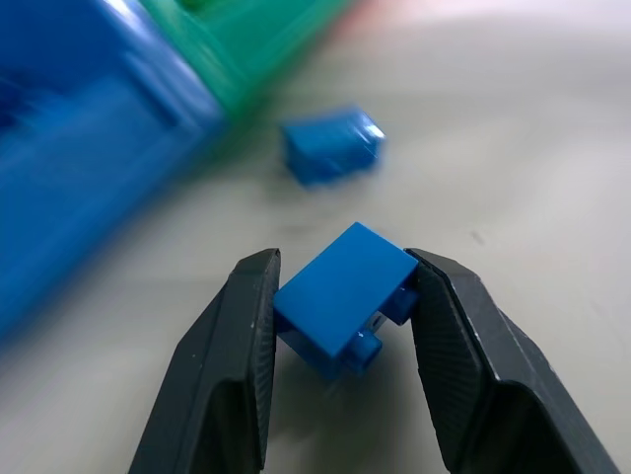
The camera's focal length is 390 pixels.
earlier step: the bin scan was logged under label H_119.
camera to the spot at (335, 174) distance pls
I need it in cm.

14.3 cm

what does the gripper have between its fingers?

it's got a small blue plastic toy block between its fingers.

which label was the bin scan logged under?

the bin scan was logged under label H_119.

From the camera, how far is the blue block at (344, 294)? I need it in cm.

8.8 cm

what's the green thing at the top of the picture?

it looks like a blurry green plastic bin or tray, but only part of it is in view.

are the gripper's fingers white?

no, they're black.

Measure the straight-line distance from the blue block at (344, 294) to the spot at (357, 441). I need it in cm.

3.1 cm

